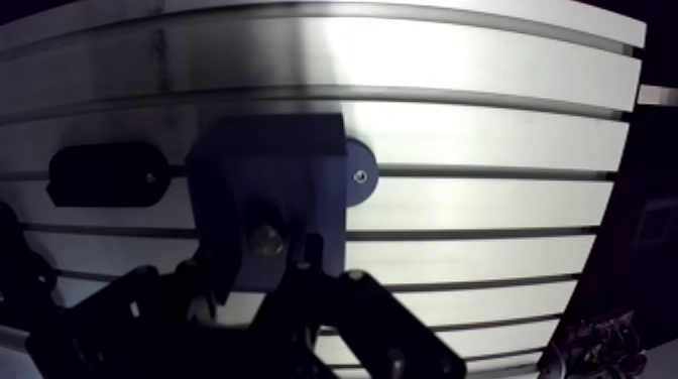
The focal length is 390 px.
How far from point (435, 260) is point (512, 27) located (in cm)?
17.4

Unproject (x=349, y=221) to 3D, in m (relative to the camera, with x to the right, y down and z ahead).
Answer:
(0.010, 0.014, 0.264)

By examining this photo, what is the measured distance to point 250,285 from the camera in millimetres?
193

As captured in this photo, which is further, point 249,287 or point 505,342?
point 505,342

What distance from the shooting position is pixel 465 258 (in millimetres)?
282

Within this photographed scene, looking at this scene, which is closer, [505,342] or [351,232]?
[351,232]

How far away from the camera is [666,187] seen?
4.445 feet

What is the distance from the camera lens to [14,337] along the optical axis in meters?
0.34

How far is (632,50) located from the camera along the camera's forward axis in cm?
20.8

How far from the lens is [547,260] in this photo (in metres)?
0.28

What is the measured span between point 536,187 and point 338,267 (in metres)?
0.16

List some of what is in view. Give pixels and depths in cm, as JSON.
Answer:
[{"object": "round lug", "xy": [358, 176], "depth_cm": 23.7}]

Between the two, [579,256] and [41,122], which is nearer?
[41,122]

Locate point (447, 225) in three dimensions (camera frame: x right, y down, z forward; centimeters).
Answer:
(8.0, 1.8, 26.6)

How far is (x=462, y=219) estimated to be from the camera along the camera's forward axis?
264mm

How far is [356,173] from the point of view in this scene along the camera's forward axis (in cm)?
23.5

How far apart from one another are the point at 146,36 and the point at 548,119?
0.866 ft

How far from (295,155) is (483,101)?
0.446 ft
